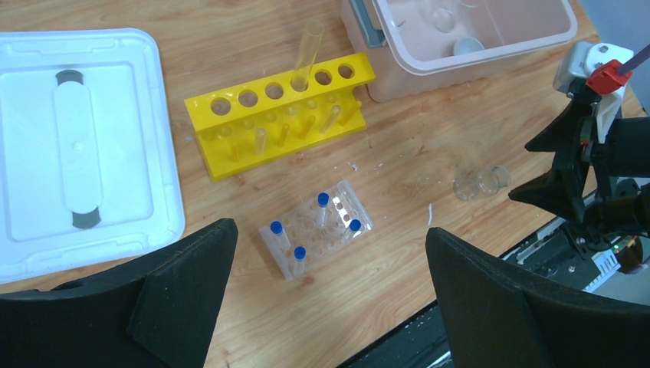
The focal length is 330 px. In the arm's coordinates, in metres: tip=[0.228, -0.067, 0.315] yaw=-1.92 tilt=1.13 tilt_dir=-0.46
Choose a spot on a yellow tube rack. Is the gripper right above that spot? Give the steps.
Yellow tube rack: at (235, 113)
Spot straight below the gripper: (282, 253)
Error right in the picture ~ -0.065 m
Error up in the picture ~ 0.149 m
Picture right, in the arm's axes = (cos(yaw), sin(yaw)) = (cos(-1.92), sin(-1.92)) = (-0.342, -0.940)
Picture up, in the arm's axes = (-sin(yaw), cos(yaw)) = (0.940, -0.342)
Move = error right * picture right + error up * picture up = -0.065 * (-0.342, -0.940) + 0.149 * (0.940, -0.342) = (0.162, 0.010) m
New position = tip + move = (0.228, -0.067) + (0.162, 0.010) = (0.390, -0.057) m
Distance to move = sqrt(0.162**2 + 0.010**2) = 0.162 m
Lined up (within 0.02 m)? 0.162 >= 0.02, so no
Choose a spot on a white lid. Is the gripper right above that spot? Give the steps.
White lid: at (89, 161)
Spot straight below the gripper: (282, 253)
Error right in the picture ~ -0.240 m
Error up in the picture ~ 0.105 m
Picture right, in the arm's axes = (cos(yaw), sin(yaw)) = (cos(-1.92), sin(-1.92)) = (-0.342, -0.940)
Picture up, in the arm's axes = (-sin(yaw), cos(yaw)) = (0.940, -0.342)
Move = error right * picture right + error up * picture up = -0.240 * (-0.342, -0.940) + 0.105 * (0.940, -0.342) = (0.181, 0.190) m
New position = tip + move = (0.228, -0.067) + (0.181, 0.190) = (0.409, 0.123) m
Distance to move = sqrt(0.181**2 + 0.190**2) = 0.262 m
Lined up (within 0.02 m)? 0.262 >= 0.02, so no
